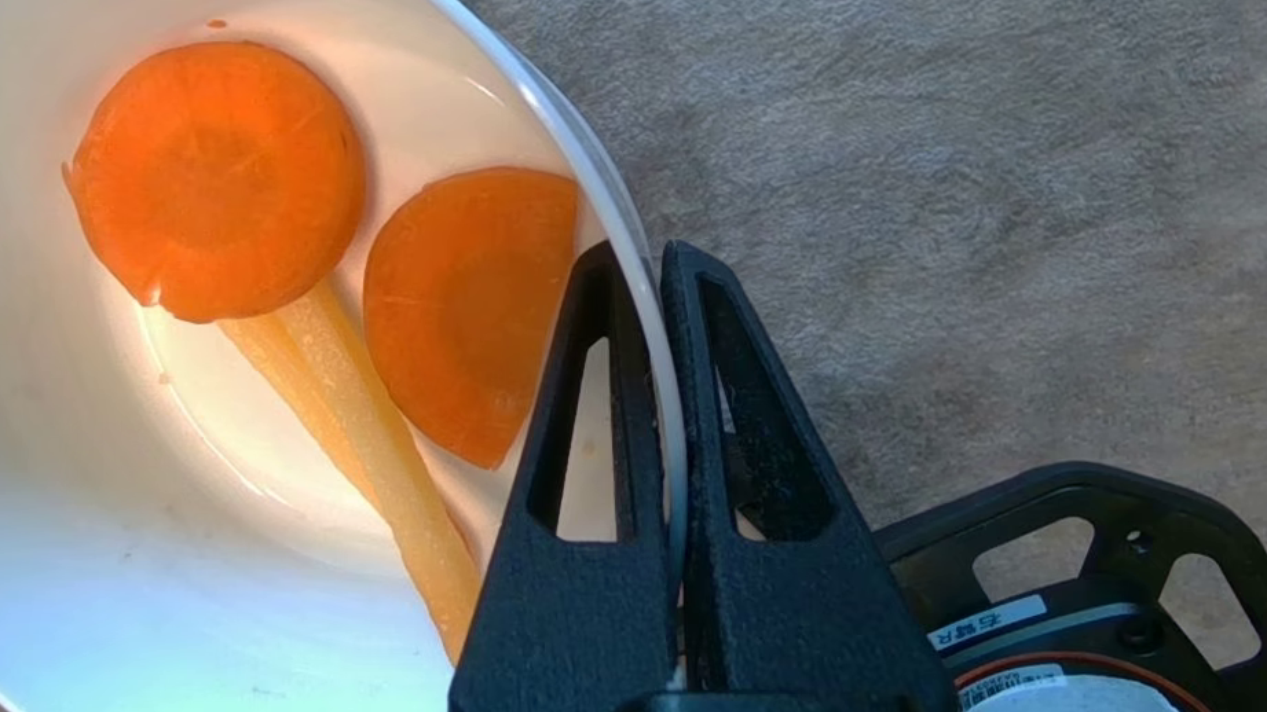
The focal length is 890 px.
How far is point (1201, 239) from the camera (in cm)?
72.0
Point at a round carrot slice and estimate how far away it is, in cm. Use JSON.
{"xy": [213, 175], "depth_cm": 13.3}
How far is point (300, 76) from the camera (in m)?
0.133
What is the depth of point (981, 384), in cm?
77.4
